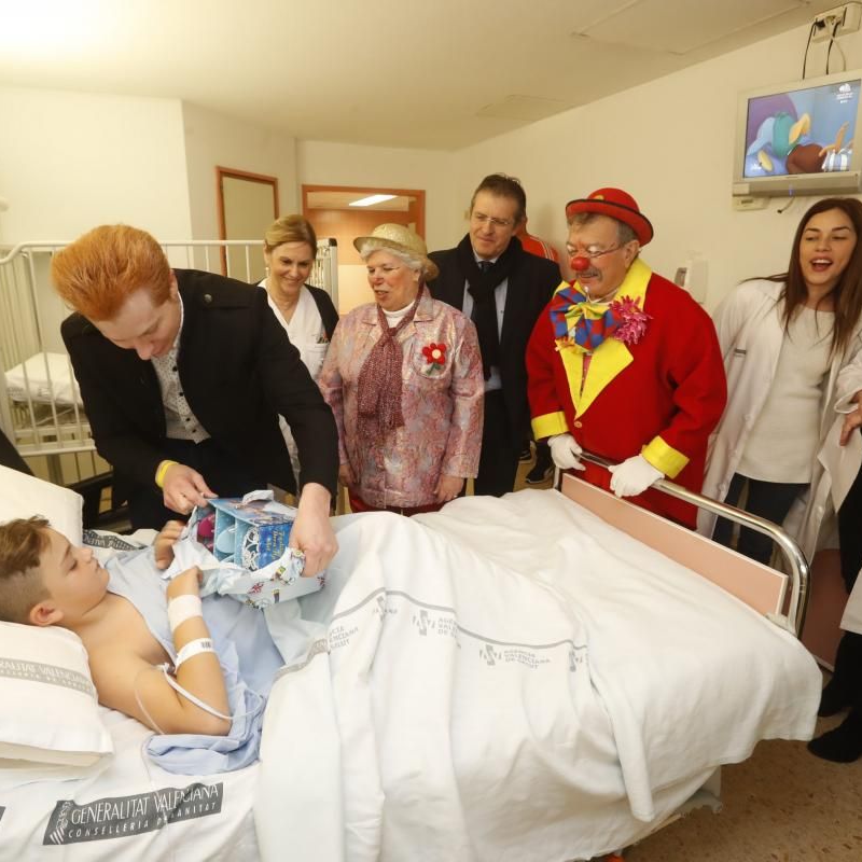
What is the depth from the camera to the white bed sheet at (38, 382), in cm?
306.1
